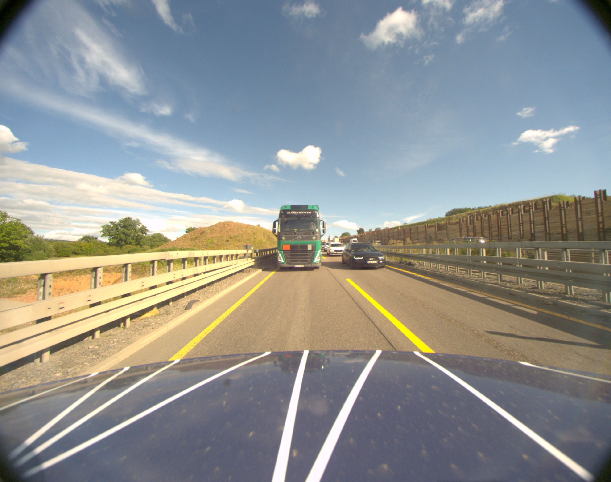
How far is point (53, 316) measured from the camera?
2.59m

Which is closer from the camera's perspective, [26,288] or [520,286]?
[26,288]

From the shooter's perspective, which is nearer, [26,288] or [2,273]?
[26,288]

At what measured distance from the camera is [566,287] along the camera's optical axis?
16.2 feet

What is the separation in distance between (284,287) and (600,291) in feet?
25.7

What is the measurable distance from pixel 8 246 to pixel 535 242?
11841 centimetres

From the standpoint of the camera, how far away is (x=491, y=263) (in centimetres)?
712

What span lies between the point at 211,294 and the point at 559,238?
92.5 feet

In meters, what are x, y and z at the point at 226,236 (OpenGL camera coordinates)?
(-27.72, 2.39, -74.52)

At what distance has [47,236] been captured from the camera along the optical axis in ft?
227

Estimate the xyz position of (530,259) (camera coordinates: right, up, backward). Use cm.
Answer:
(1095, -77, -1049)

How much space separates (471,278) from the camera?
331 inches

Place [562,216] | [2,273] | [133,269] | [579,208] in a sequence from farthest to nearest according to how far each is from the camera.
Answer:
1. [2,273]
2. [562,216]
3. [579,208]
4. [133,269]

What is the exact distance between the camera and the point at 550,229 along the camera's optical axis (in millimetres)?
19674

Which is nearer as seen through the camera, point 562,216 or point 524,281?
point 524,281

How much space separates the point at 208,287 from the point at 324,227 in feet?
23.9

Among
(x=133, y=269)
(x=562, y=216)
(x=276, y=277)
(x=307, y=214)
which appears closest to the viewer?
(x=133, y=269)

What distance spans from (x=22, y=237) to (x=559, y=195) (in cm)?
14658

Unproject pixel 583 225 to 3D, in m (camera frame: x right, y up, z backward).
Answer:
(22.33, 1.48, -17.32)

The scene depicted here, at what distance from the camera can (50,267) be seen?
117 ft

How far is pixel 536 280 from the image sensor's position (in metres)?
5.63

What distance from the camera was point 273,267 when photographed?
48.1ft

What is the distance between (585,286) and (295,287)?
725 centimetres
